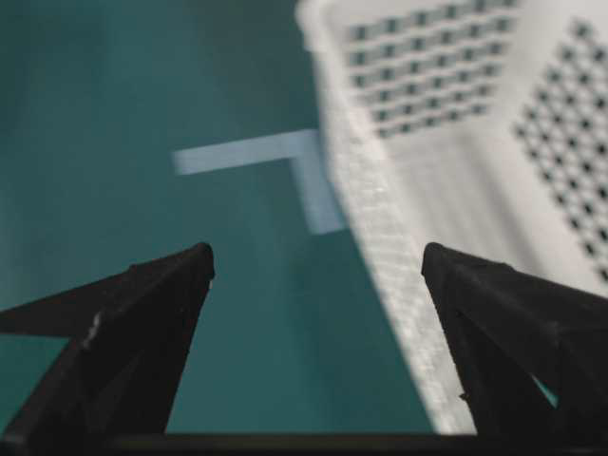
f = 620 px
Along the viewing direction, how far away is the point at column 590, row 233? About 323 mm.
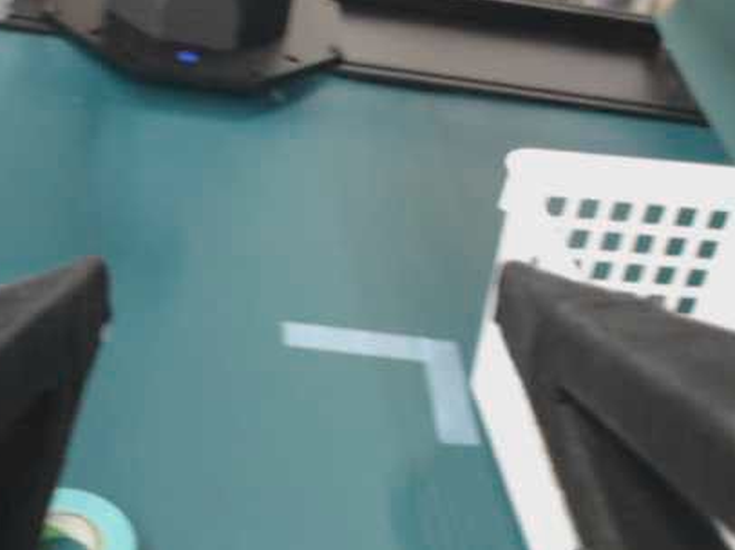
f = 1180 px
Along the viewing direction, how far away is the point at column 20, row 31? About 768 mm.
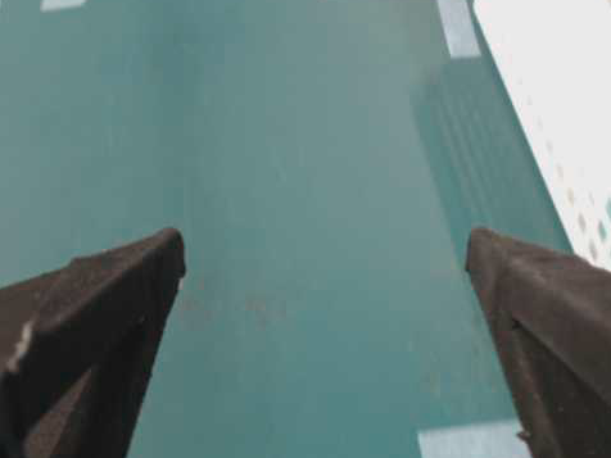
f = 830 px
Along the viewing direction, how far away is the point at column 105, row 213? About 404 mm.
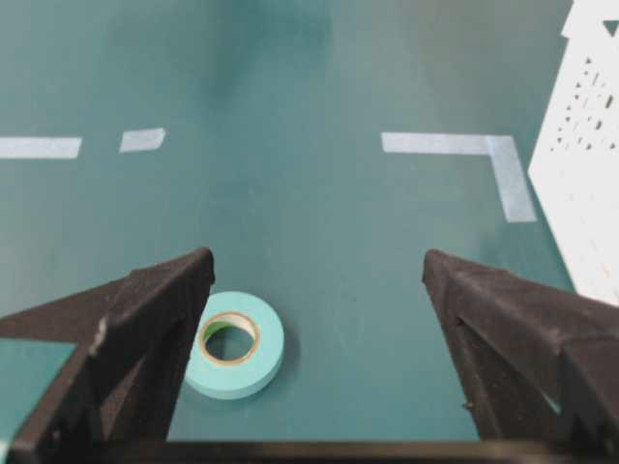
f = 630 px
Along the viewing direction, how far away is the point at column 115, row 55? About 450 mm.
